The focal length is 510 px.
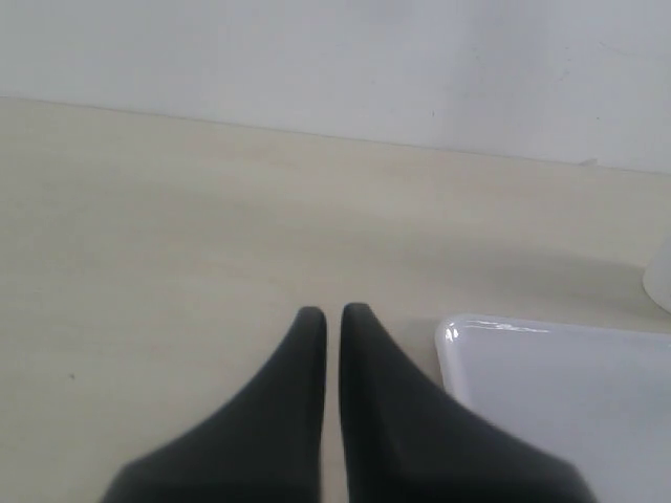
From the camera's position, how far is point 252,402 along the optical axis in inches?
2.95

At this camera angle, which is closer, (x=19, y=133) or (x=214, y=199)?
(x=214, y=199)

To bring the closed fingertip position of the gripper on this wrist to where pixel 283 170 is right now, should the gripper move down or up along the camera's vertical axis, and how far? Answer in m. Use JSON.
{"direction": "up", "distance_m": 0.098}

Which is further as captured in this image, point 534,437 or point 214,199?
point 214,199

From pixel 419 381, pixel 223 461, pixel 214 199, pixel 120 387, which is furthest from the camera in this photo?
pixel 214 199

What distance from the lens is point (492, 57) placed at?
602 millimetres

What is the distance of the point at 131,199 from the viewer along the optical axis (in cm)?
49.8

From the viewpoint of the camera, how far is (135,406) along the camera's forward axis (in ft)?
1.014

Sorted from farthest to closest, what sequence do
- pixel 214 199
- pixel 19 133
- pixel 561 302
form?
pixel 19 133
pixel 214 199
pixel 561 302

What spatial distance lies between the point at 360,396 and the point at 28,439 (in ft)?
0.911

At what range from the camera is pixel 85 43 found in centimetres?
61.6

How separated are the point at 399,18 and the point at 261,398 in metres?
0.573

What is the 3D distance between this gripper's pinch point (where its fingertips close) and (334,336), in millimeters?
256

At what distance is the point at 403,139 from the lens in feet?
2.179

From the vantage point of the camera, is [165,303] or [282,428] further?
[165,303]

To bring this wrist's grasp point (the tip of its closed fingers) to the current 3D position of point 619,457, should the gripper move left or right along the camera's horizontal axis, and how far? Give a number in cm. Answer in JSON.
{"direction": "right", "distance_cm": 17.2}

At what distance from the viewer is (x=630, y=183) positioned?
0.653m

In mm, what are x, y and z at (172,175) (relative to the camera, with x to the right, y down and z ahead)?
(-170, -56, 546)

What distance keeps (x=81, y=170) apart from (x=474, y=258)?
1.320 feet

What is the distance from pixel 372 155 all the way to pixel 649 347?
361mm

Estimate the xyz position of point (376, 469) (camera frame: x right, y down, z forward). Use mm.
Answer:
(5, 28, 60)

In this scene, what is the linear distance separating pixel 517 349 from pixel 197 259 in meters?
0.262

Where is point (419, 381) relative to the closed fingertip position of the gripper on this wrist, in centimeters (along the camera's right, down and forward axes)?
(1.2, -0.7, -3.7)

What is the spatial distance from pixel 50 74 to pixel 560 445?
2.182 feet

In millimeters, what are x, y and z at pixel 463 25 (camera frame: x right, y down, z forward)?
(146, -227, 582)

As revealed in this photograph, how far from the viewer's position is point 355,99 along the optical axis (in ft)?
2.083

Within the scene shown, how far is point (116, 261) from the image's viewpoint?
0.419m
